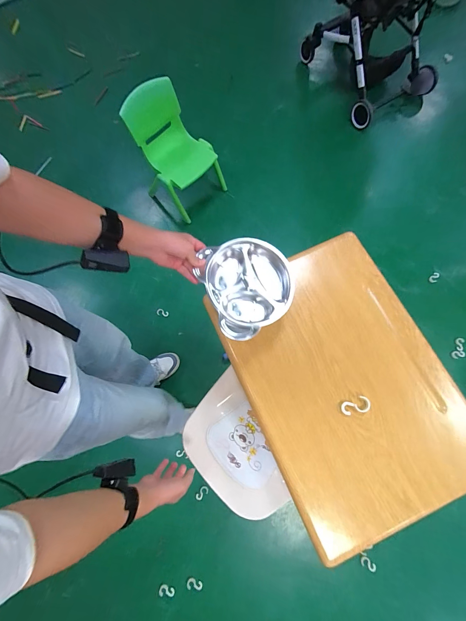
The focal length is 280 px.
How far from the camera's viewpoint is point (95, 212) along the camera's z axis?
0.449m

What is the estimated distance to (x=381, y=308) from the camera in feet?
2.144

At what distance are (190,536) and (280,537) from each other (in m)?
0.415

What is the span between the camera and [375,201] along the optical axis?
1633 mm

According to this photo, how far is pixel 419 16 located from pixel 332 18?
45.7cm

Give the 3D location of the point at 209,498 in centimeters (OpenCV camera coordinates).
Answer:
(-11.1, 90.2, 135.6)

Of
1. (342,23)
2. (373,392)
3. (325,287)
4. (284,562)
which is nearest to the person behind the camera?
(373,392)

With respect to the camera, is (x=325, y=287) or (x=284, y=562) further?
(x=284, y=562)

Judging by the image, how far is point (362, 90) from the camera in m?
1.702

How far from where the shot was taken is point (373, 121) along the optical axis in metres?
1.784

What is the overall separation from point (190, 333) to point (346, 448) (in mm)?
974

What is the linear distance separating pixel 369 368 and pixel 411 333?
0.411ft

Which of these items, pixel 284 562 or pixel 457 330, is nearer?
pixel 284 562

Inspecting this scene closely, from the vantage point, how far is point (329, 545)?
0.526 metres

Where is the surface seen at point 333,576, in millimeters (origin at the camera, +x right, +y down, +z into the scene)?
(408, 1079, 1147)

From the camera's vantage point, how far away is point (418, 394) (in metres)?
0.600

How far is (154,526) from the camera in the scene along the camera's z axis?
1.312 metres

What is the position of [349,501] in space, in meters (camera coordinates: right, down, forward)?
(0.227, 0.371, 0.549)

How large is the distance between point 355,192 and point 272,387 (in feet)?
4.863

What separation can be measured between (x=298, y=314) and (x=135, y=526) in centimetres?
135.9

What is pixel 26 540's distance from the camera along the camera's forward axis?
0.308 m

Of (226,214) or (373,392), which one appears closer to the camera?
(373,392)

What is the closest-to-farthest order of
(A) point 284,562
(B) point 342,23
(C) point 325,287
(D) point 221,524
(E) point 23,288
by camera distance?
(E) point 23,288 → (C) point 325,287 → (A) point 284,562 → (D) point 221,524 → (B) point 342,23
